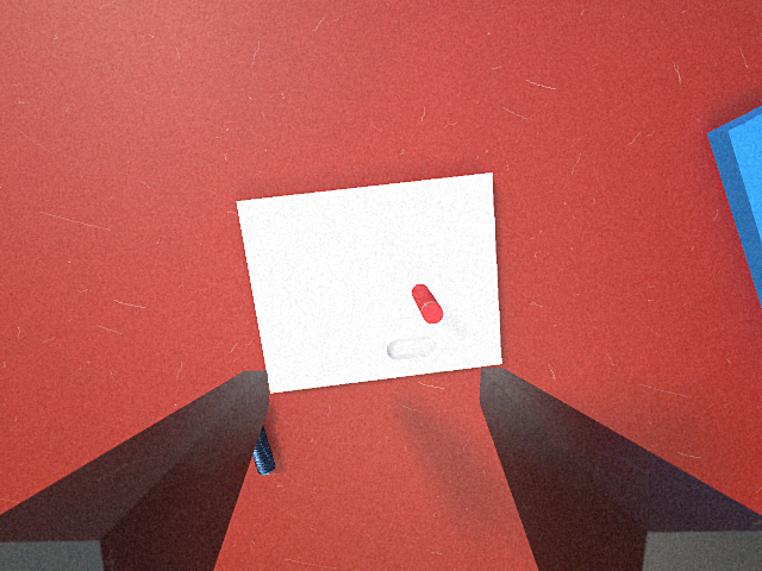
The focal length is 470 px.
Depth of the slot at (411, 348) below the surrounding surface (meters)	0.007
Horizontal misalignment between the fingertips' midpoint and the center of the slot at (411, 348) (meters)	0.033
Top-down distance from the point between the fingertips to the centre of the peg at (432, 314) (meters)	0.028
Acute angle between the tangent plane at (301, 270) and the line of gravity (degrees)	90
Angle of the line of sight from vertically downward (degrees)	14
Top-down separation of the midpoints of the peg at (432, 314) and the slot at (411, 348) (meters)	0.030
